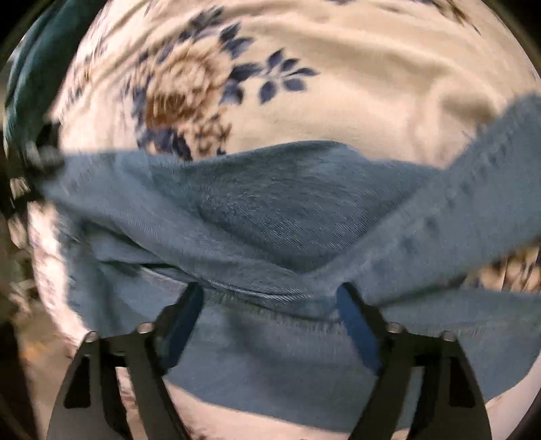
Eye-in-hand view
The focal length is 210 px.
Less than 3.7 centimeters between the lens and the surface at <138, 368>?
no
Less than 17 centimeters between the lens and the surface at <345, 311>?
yes
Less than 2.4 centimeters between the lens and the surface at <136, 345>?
no
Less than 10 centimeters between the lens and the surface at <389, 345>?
yes
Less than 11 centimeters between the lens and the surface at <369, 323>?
yes
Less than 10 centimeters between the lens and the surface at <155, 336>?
yes
